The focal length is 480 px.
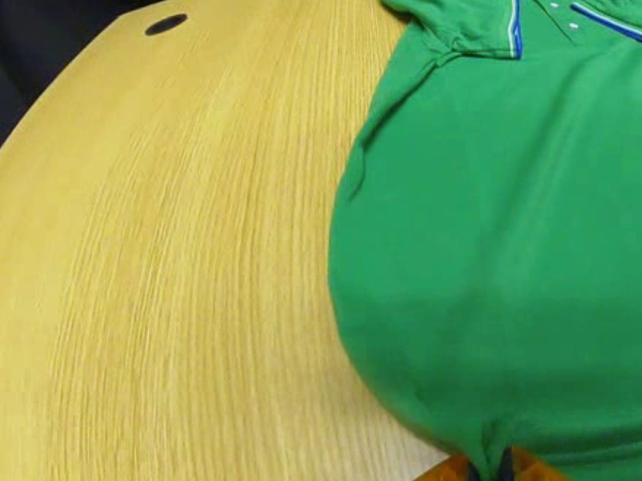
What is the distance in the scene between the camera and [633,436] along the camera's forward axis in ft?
0.409

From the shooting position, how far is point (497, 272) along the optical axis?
18.3cm

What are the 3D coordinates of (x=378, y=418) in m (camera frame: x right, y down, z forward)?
(0.018, 0.075, 0.163)

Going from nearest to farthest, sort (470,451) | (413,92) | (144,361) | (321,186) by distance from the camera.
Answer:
(470,451)
(144,361)
(321,186)
(413,92)

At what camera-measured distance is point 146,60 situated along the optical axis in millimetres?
430

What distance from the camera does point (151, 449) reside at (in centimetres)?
17.7

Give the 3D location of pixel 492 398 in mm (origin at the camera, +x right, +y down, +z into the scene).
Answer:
(59, 66, 152)

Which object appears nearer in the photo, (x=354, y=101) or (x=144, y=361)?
(x=144, y=361)

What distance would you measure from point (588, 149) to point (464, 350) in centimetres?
14.5

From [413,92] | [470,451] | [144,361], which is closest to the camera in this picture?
[470,451]

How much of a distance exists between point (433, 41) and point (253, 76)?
0.455ft

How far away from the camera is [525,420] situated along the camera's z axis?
14.2 cm

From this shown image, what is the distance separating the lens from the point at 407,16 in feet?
1.217

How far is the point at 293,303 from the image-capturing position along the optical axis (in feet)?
0.669

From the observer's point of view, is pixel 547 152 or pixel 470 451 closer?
pixel 470 451

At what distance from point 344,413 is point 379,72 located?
25.3 centimetres

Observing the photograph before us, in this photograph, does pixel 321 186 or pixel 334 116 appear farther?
pixel 334 116

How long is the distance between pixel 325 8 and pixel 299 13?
27 millimetres

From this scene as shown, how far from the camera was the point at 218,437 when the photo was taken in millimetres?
174

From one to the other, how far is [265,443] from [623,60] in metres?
0.353

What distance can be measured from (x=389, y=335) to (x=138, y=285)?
0.451 ft

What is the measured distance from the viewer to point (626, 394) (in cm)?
13.6

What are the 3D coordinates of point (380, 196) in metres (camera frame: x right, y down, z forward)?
(0.029, -0.024, 0.229)
